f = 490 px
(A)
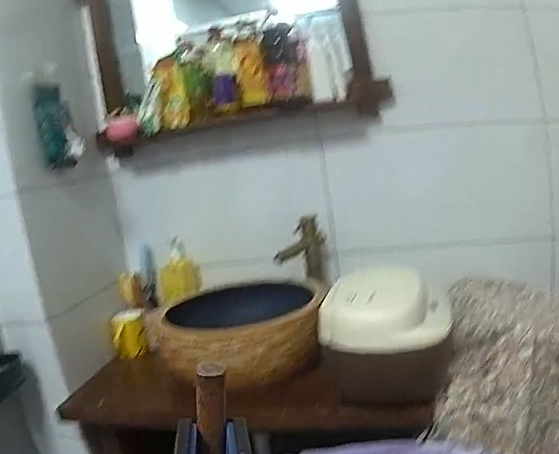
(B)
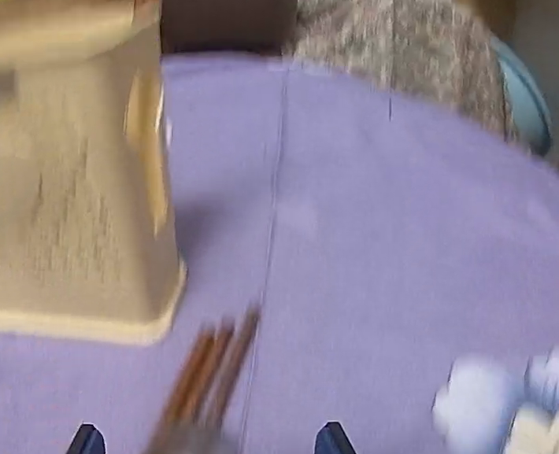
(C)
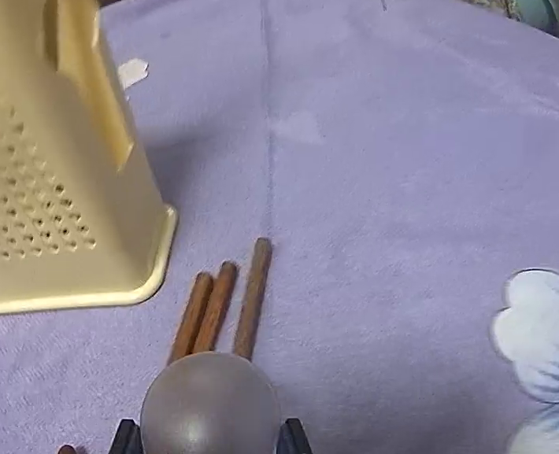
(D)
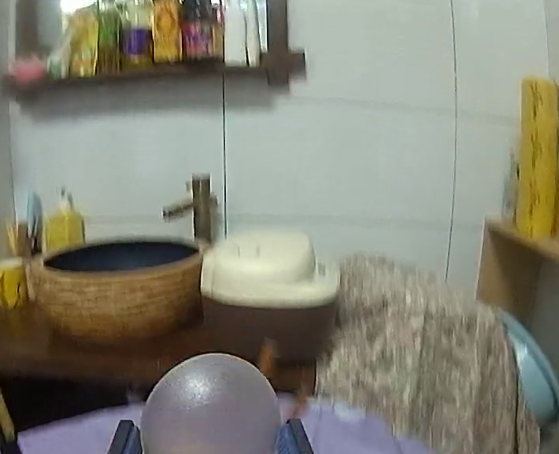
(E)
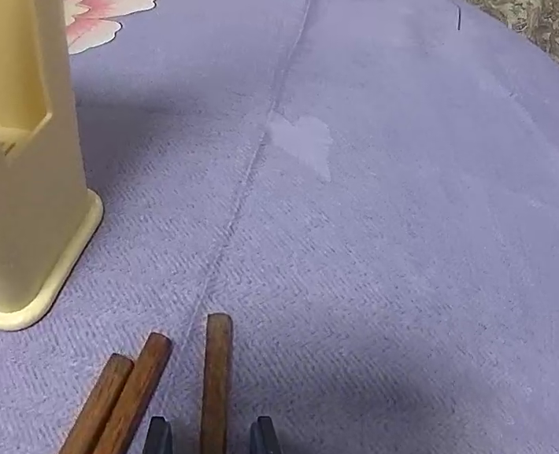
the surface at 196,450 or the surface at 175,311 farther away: surface at 175,311
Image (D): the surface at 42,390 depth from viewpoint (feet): 4
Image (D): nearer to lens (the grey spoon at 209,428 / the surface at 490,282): grey spoon at 209,428
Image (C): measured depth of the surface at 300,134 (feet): 1
